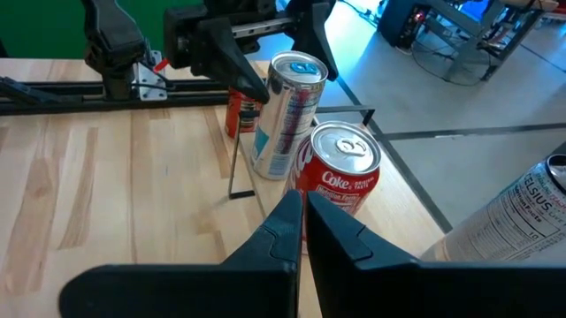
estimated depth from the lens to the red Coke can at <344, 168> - 0.20 m
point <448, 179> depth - 1.88 m
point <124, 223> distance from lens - 0.42 m
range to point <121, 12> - 0.48 m
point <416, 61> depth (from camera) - 3.14 m
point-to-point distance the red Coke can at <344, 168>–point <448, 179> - 2.00 m
